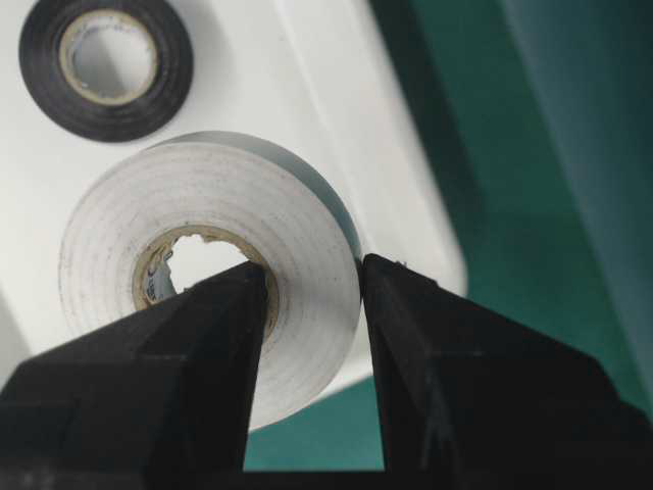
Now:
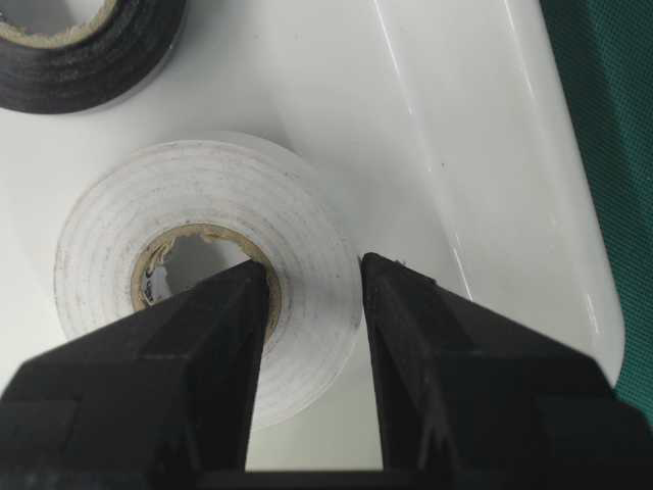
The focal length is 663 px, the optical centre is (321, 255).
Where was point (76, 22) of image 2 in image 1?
[125, 89]
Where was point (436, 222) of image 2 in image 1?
[353, 212]
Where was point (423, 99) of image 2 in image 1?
[341, 133]
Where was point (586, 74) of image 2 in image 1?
[445, 116]
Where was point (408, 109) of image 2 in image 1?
[332, 140]
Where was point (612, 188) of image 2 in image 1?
[468, 189]
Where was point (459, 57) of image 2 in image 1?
[359, 107]
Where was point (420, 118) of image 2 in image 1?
[340, 145]
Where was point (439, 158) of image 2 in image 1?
[352, 170]
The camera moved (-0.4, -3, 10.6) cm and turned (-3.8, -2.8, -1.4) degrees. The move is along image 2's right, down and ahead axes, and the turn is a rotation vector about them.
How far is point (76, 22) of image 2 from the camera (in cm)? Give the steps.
Same point in image 1: (125, 89)
Lens distortion: small
With the camera's turn undone = (125, 89) rotated by (3.8, 2.8, 1.4) degrees = (161, 40)
Parallax in x = 161 − 76 = 85 px
Pixels from centre = 161 − 321 = -160 px
Depth = (focal length × move right − pixels from centre × move ahead) ÷ parallax = (663 × (-0.4) − (-160) × 10.6) ÷ 85 = (-265.2 − (-1696)) ÷ 85 = 1430.8 ÷ 85 = 16.8 cm
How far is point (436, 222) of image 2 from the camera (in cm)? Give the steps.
Same point in image 1: (353, 212)
Lens distortion: small
With the camera's turn undone = (353, 212) rotated by (3.8, 2.8, 1.4) degrees = (387, 169)
Parallax in y = 169 − 222 = -53 px
Pixels from centre = 169 − 255 = -86 px
Depth = (focal length × move down − pixels from centre × move ahead) ÷ parallax = (663 × (-3) − (-86) × 10.6) ÷ (-53) = (-1989 − (-911.6)) ÷ (-53) = -1077.4 ÷ (-53) = 20.3 cm
